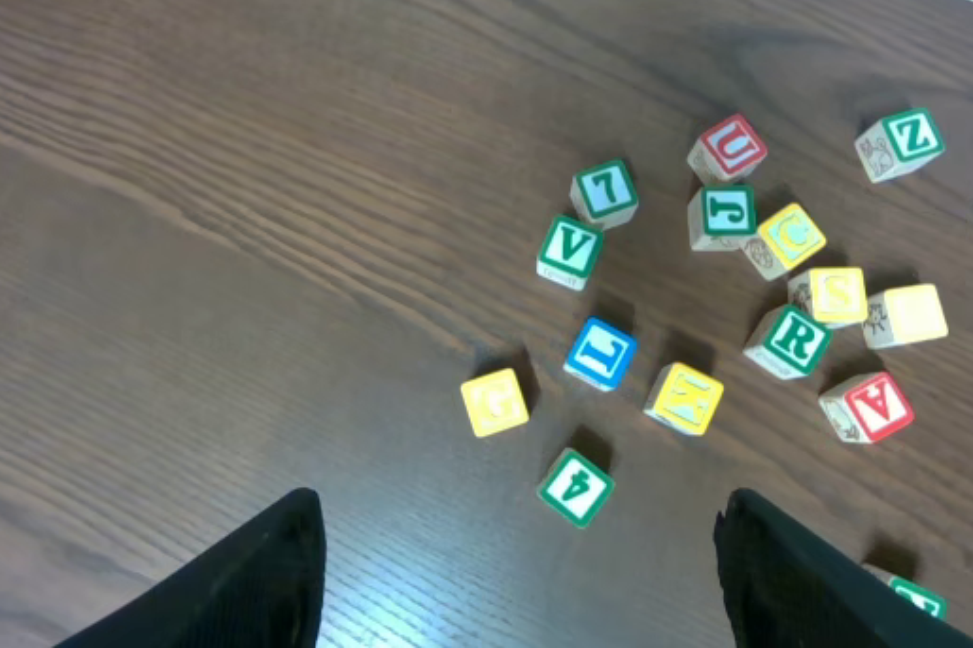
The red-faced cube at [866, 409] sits 32.7 centimeters from the camera.
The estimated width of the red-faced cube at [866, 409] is 3.9 centimeters.
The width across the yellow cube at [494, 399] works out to 3.0 centimeters.
